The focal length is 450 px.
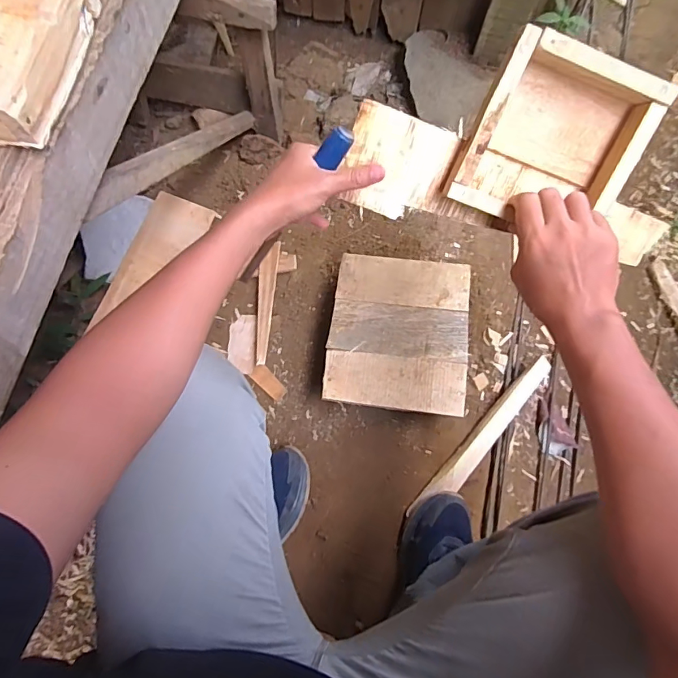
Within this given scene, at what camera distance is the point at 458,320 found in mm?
776

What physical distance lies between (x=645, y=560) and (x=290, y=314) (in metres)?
0.71

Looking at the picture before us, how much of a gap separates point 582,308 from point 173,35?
121.6 centimetres

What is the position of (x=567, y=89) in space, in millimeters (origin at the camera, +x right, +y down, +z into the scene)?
(217, -237, 443)

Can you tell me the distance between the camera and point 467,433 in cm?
82.4

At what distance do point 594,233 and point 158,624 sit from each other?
0.52 meters

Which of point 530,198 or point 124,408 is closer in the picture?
point 124,408

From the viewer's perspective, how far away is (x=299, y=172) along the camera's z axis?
1.432ft

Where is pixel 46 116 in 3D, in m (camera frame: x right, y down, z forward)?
(-0.228, -0.172, 0.342)

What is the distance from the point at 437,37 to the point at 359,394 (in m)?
0.97

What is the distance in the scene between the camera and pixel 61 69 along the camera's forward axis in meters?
0.35

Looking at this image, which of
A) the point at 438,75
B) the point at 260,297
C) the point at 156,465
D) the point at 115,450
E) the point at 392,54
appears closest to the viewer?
the point at 115,450

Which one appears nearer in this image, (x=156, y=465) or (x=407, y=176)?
(x=156, y=465)

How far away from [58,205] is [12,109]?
8.6 centimetres

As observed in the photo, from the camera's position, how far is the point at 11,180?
1.123 ft

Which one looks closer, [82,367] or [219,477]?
[82,367]

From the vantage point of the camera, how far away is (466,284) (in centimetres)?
79.3

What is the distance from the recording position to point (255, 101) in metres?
0.98

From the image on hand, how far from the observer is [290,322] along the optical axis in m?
0.92

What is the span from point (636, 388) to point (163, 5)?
1.949 ft

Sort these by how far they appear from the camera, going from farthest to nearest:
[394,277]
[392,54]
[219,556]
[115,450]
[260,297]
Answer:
[392,54] → [260,297] → [394,277] → [219,556] → [115,450]

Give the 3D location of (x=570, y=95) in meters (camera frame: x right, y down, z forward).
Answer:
(0.221, -0.233, 0.445)

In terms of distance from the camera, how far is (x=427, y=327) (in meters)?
0.78
